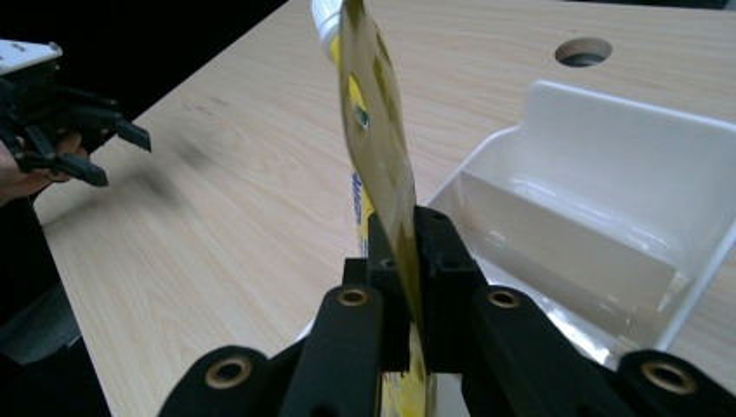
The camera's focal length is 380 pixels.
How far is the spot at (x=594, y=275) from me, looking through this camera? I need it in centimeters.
22 cm

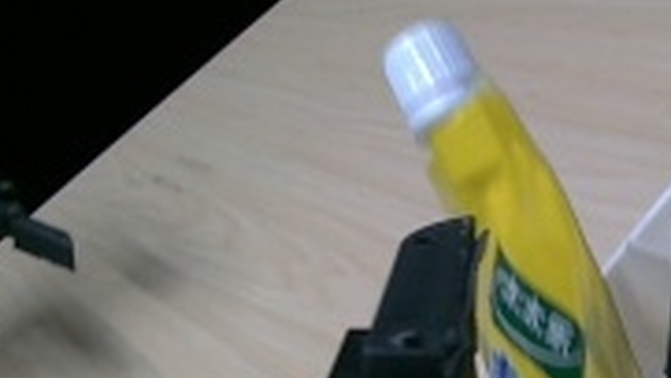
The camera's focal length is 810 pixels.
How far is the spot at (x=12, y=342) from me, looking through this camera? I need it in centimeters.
61 cm

